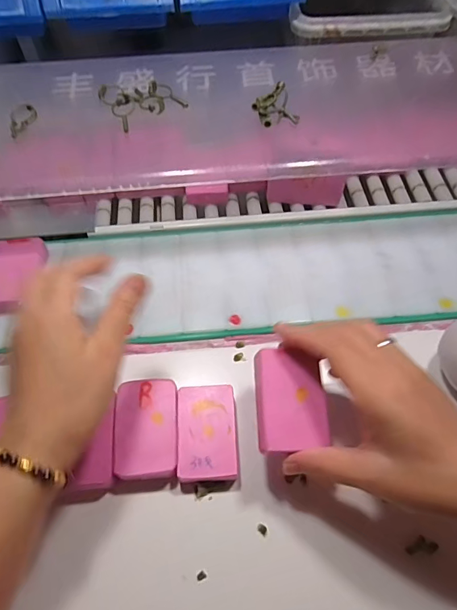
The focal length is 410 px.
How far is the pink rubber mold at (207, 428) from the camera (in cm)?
31.5
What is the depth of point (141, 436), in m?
0.30
